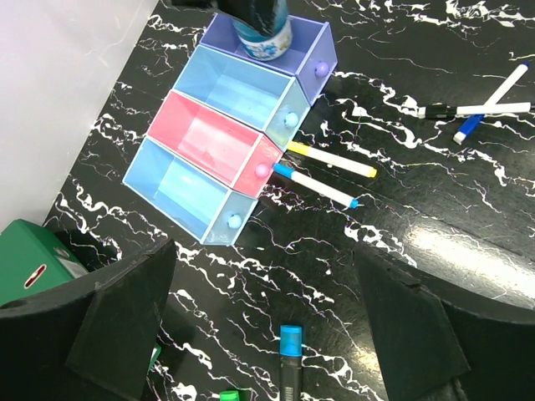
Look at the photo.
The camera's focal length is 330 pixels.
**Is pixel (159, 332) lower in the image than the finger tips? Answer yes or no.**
yes

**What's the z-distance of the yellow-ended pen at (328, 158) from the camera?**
roughly 0.424 m

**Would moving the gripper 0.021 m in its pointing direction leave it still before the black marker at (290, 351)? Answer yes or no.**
yes

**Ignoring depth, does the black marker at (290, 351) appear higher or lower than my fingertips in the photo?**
lower

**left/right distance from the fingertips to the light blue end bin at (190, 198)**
left 0.118 m

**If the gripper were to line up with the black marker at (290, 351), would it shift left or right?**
right

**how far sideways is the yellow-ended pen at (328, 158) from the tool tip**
right 0.077 m

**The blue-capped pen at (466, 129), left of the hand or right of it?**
right

